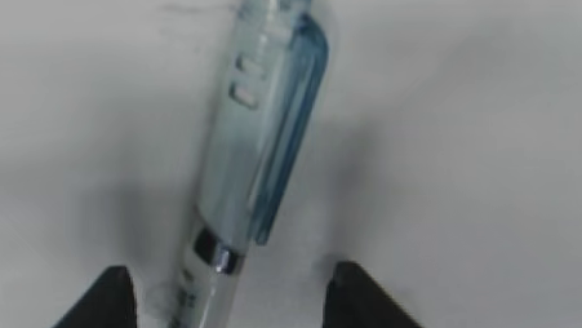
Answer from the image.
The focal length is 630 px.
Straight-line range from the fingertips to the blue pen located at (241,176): 25 mm.
